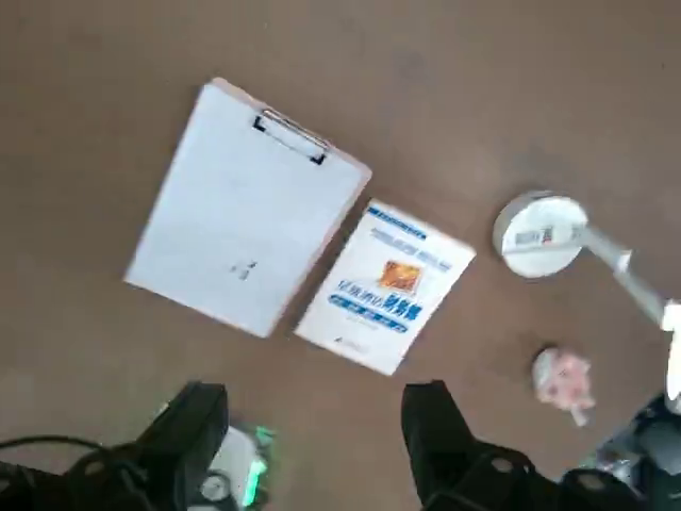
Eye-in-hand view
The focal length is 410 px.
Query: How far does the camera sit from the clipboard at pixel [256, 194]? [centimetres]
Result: 53.3 cm or so.
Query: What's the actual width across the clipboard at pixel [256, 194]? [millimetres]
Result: 223 mm
